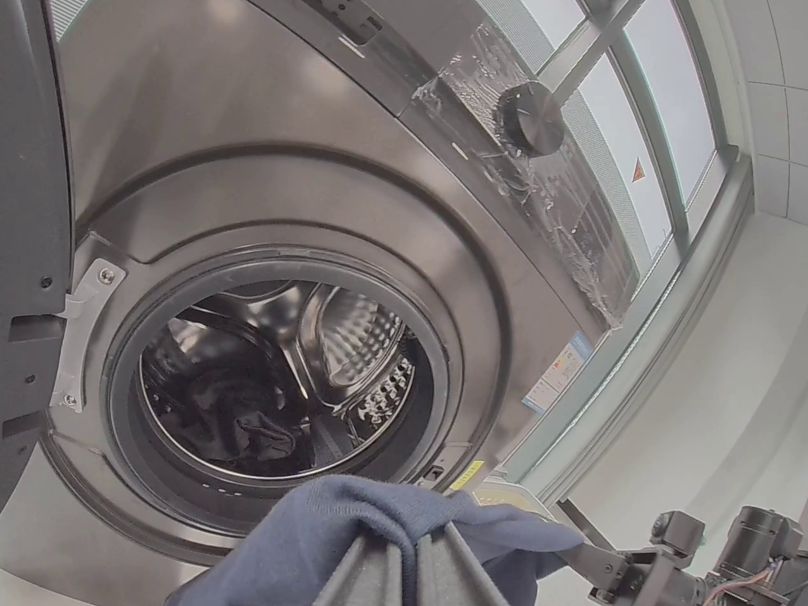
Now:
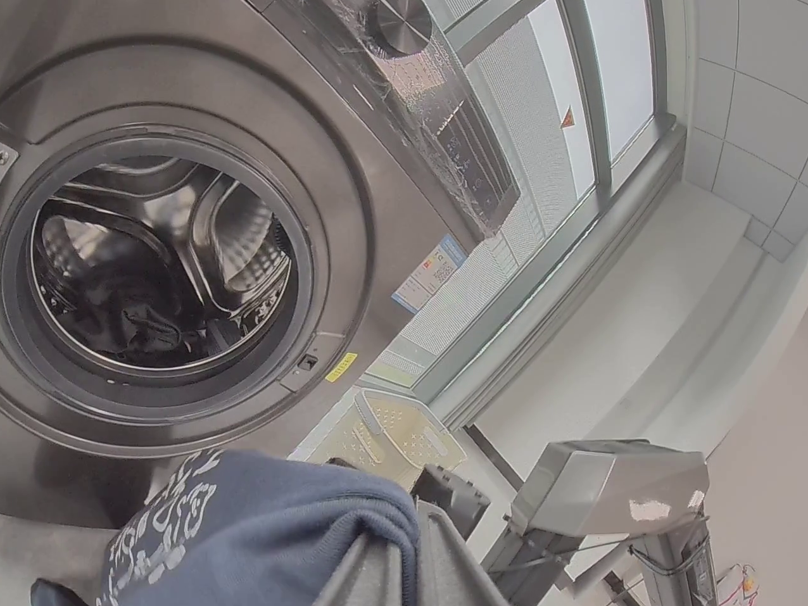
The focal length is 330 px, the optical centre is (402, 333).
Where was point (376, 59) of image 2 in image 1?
[515, 162]
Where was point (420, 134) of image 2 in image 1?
[557, 235]
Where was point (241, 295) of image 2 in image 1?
[346, 389]
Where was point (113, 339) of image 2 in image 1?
[225, 446]
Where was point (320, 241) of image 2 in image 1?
[456, 355]
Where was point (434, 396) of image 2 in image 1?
[524, 473]
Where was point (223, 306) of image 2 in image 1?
[328, 401]
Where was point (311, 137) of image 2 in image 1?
[451, 250]
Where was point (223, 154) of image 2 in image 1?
[361, 275]
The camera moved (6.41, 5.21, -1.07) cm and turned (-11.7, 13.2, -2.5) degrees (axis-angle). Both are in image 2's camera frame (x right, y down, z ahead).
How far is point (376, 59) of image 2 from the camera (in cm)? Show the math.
Match in image 1: (515, 162)
Lens distortion: too large to triangulate
Estimated depth ≈ 22.5 cm
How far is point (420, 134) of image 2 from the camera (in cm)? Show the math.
Match in image 1: (557, 235)
Lens distortion: too large to triangulate
Estimated depth ≈ 29.3 cm
